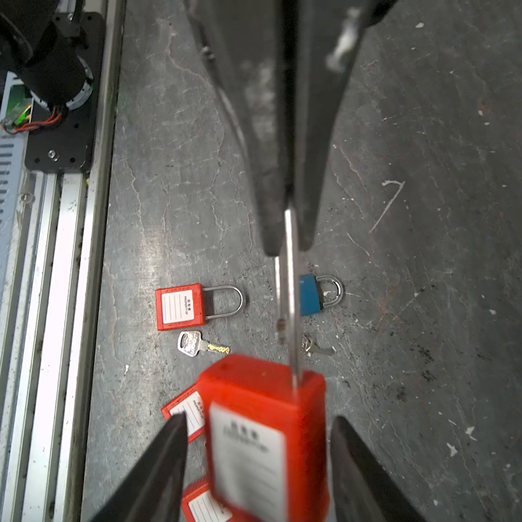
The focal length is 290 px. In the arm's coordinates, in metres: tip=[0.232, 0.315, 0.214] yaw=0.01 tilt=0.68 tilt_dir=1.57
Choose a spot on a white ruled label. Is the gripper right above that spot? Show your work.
White ruled label: at (249, 446)
Spot straight below the gripper: (255, 429)
Error right in the picture ≈ -0.002 m
Error up in the picture ≈ -0.003 m
Picture right, in the arm's axes = (cos(yaw), sin(yaw)) = (cos(0.01), sin(0.01)) = (1.000, 0.010)
Picture up, in the arm's axes = (-sin(yaw), cos(yaw)) = (-0.010, 1.000)
Move = error right * picture right + error up * picture up = -0.002 * (1.000, 0.010) + (-0.003) * (-0.010, 1.000) = (-0.002, -0.003) m
New position = tip + move = (0.232, 0.315) + (-0.002, -0.003) = (0.230, 0.312) m
Distance to move = sqrt((-0.002)^2 + (-0.003)^2) = 0.004 m
Lined up (within 0.02 m)? 0.004 < 0.02, so yes
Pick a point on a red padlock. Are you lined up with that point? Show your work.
Red padlock: at (179, 301)
Spot straight below the gripper: (255, 429)
Error right in the picture ≈ -0.072 m
Error up in the picture ≈ 0.054 m
Picture right, in the arm's axes = (cos(yaw), sin(yaw)) = (cos(0.01), sin(0.01)) = (1.000, 0.010)
Picture up, in the arm's axes = (-sin(yaw), cos(yaw)) = (-0.010, 1.000)
Move = error right * picture right + error up * picture up = -0.072 * (1.000, 0.010) + 0.054 * (-0.010, 1.000) = (-0.073, 0.053) m
New position = tip + move = (0.232, 0.315) + (-0.073, 0.053) = (0.159, 0.368) m
Distance to move = sqrt((-0.073)^2 + 0.053^2) = 0.090 m
Lined up (within 0.02 m)? 0.090 >= 0.02, so no
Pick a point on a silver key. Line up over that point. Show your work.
Silver key: at (191, 343)
Spot straight below the gripper: (255, 429)
Error right in the picture ≈ -0.064 m
Error up in the picture ≈ 0.016 m
Picture right, in the arm's axes = (cos(yaw), sin(yaw)) = (cos(0.01), sin(0.01)) = (1.000, 0.010)
Picture up, in the arm's axes = (-sin(yaw), cos(yaw)) = (-0.010, 1.000)
Move = error right * picture right + error up * picture up = -0.064 * (1.000, 0.010) + 0.016 * (-0.010, 1.000) = (-0.064, 0.015) m
New position = tip + move = (0.232, 0.315) + (-0.064, 0.015) = (0.168, 0.330) m
Distance to move = sqrt((-0.064)^2 + 0.015^2) = 0.066 m
Lined up before moving (within 0.02 m)? 0.066 >= 0.02, so no
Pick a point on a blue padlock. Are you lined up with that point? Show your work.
Blue padlock: at (312, 303)
Spot straight below the gripper: (255, 429)
Error right in the picture ≈ 0.059 m
Error up in the picture ≈ 0.051 m
Picture right, in the arm's axes = (cos(yaw), sin(yaw)) = (cos(0.01), sin(0.01)) = (1.000, 0.010)
Picture up, in the arm's axes = (-sin(yaw), cos(yaw)) = (-0.010, 1.000)
Move = error right * picture right + error up * picture up = 0.059 * (1.000, 0.010) + 0.051 * (-0.010, 1.000) = (0.058, 0.052) m
New position = tip + move = (0.232, 0.315) + (0.058, 0.052) = (0.290, 0.367) m
Distance to move = sqrt(0.058^2 + 0.052^2) = 0.078 m
Lined up (within 0.02 m)? 0.078 >= 0.02, so no
